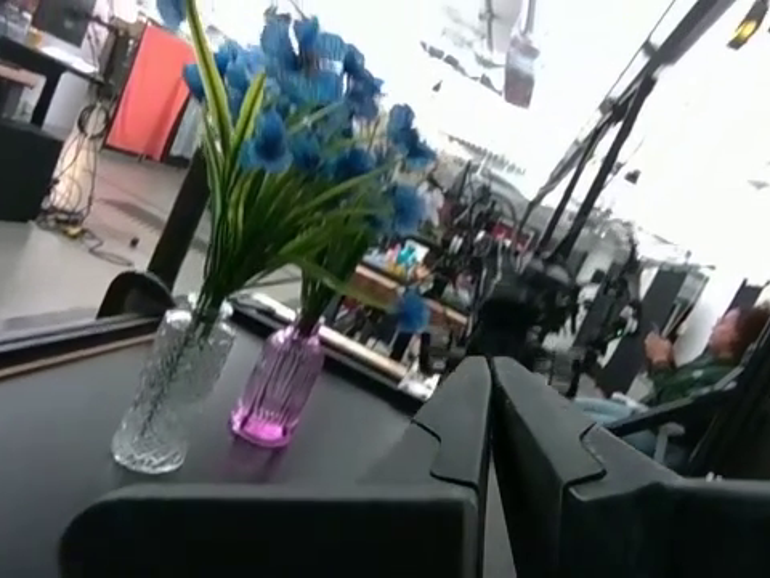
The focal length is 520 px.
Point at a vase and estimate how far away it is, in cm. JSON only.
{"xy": [194, 337], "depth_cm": 38.3}
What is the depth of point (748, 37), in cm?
322.8
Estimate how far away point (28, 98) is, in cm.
329.1
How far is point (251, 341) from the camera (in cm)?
72.9
